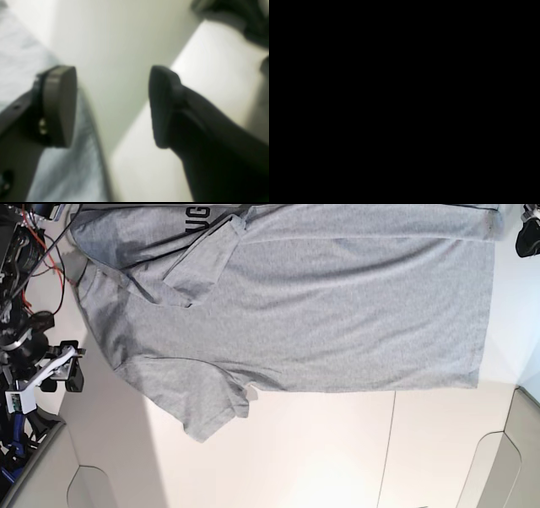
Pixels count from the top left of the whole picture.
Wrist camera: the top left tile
From the lens, the point at (x=200, y=168) is about 3.0in away.
From the lens, the point at (x=11, y=140) is about 2.5in away.
From the lens, the point at (x=114, y=175) is about 8.0in away.
From the lens, the point at (x=83, y=150) is about 8.0in away.
From the lens, the point at (x=254, y=79) is about 9.6in away.
From the lens, the point at (x=42, y=49) is about 8.8in away.
